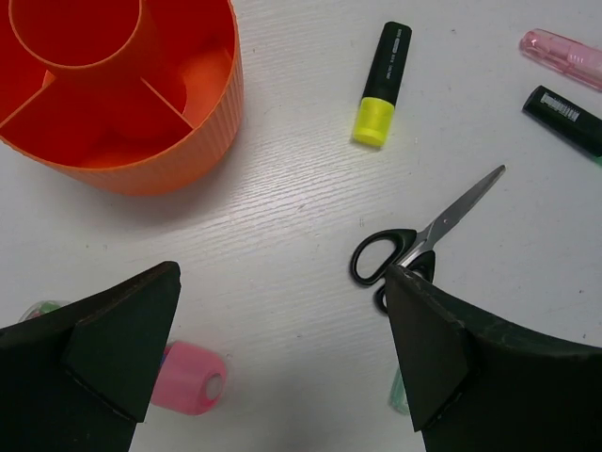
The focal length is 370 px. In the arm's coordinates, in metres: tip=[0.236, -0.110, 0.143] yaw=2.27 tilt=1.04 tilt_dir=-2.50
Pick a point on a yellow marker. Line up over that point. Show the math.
Yellow marker: pixel (374, 115)
Spot straight below the gripper: (272, 277)
Offset right in the picture: about 0.077 m
Offset up in the picture: about 0.124 m
Picture right, in the arm's axes = (cos(yaw), sin(yaw)) = (cos(2.27), sin(2.27)) = (-0.644, 0.765)
Picture up, in the arm's axes = (-sin(yaw), cos(yaw)) = (-0.765, -0.644)
Move = offset right * picture right + offset up * picture up = 0.077 * (-0.644, 0.765) + 0.124 * (-0.765, -0.644) = (-0.144, -0.021) m
Target = tip + move = (0.236, -0.110) + (-0.144, -0.021) = (0.092, -0.131) m
Distance to move = sqrt((-0.144)^2 + (-0.021)^2) = 0.146 m
Lined up to begin with (within 0.02 m)? 0.146 >= 0.02, so no
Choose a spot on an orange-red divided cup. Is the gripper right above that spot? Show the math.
Orange-red divided cup: pixel (122, 89)
Spot straight below the gripper: (272, 277)
Offset right in the picture: about -0.086 m
Offset up in the picture: about 0.100 m
Picture right, in the arm's axes = (cos(yaw), sin(yaw)) = (cos(2.27), sin(2.27)) = (-0.644, 0.765)
Picture up, in the arm's axes = (-sin(yaw), cos(yaw)) = (-0.765, -0.644)
Move = offset right * picture right + offset up * picture up = -0.086 * (-0.644, 0.765) + 0.100 * (-0.765, -0.644) = (-0.021, -0.130) m
Target = tip + move = (0.236, -0.110) + (-0.021, -0.130) = (0.215, -0.240) m
Distance to move = sqrt((-0.021)^2 + (-0.130)^2) = 0.132 m
Lined up (within 0.02 m)? 0.132 >= 0.02, so no
